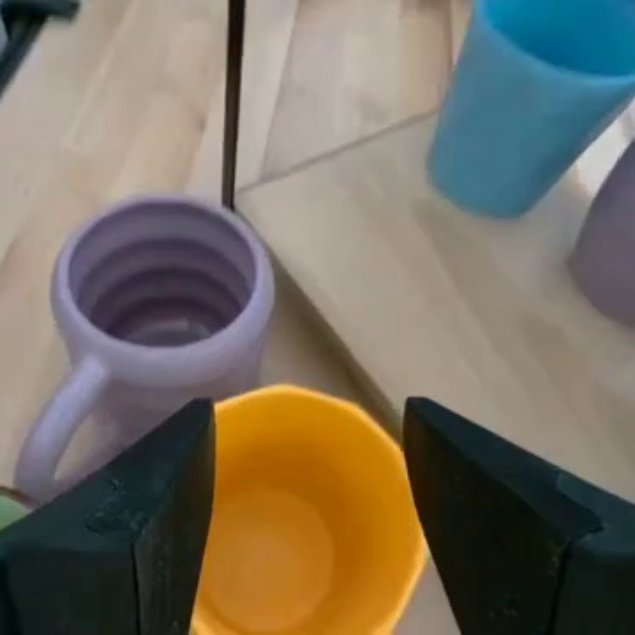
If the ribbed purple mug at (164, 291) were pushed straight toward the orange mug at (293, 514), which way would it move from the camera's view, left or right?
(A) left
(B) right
B
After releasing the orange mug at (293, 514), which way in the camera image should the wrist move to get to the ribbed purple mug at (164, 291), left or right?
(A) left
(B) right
A
